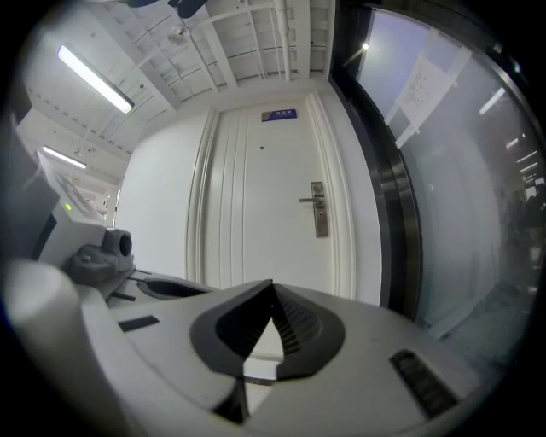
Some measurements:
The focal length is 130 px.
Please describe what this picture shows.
The picture is a wide-angle view from a robotic gripper facing a closed white door, with a dark-framed glass panel to the right and a white ceiling with strip lights above.
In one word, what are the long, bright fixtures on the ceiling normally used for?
Lighting.
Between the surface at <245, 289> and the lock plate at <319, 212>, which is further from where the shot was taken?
the lock plate at <319, 212>
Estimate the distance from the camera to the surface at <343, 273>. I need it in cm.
60.3 cm
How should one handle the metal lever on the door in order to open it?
Grip it and press down gently.
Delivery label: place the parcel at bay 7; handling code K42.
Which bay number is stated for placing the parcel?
The parcel should be placed at bay 7.
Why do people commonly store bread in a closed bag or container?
A closed bag or container helps to keep the bread from drying out.
